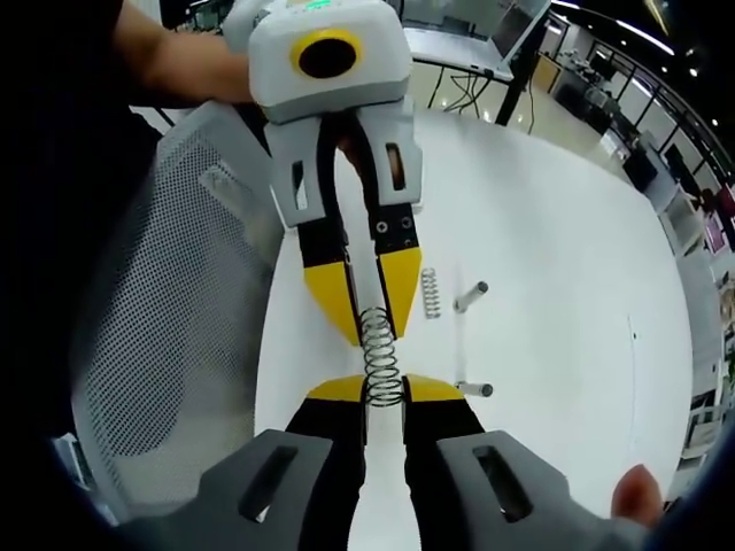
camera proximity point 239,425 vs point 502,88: Point 239,425
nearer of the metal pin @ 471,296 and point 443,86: The metal pin @ 471,296
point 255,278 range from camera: 291 millimetres
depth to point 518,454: 43 millimetres
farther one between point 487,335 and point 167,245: Point 487,335
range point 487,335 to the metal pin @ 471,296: 64 millimetres
